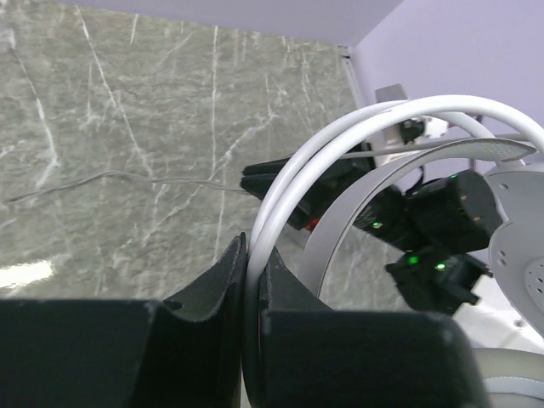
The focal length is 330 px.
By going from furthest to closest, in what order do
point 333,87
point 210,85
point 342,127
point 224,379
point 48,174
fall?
point 333,87 > point 210,85 > point 48,174 > point 342,127 > point 224,379

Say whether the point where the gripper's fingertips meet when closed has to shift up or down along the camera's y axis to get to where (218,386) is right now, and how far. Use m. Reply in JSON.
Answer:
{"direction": "down", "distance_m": 0.018}

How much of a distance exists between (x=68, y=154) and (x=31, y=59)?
150 millimetres

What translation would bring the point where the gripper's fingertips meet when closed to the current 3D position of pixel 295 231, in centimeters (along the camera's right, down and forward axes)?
(5.2, 3.0, 47.5)

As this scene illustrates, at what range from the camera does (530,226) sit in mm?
180

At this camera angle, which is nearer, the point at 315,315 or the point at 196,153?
the point at 315,315

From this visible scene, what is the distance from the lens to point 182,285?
502mm

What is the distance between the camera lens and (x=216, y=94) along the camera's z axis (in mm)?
615

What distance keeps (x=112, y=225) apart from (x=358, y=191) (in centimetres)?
42.0

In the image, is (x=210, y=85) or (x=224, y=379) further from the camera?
(x=210, y=85)

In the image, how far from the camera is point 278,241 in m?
0.601

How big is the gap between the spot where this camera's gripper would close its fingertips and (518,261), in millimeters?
163

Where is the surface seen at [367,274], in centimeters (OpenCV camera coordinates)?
(20.0, 14.1, 68.9)

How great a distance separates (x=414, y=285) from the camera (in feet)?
1.143

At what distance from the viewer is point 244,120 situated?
632 mm

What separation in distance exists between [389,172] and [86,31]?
57.7cm

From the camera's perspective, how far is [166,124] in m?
0.552

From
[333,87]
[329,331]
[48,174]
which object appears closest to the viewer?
[329,331]

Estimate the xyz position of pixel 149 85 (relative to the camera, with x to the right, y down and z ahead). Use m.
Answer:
(-0.204, -0.202, 0.554)

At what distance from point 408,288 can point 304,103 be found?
1.597 ft

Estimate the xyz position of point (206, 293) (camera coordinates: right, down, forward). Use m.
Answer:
(-0.016, 0.022, 0.083)

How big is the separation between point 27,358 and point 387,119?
0.397 ft

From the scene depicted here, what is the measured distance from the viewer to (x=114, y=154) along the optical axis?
500mm

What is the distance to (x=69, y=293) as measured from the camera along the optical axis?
1.406 feet

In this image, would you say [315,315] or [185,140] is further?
[185,140]

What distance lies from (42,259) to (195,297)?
0.444 m

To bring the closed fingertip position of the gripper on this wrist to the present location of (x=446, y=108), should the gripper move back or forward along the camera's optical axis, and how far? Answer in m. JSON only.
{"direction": "back", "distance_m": 0.025}
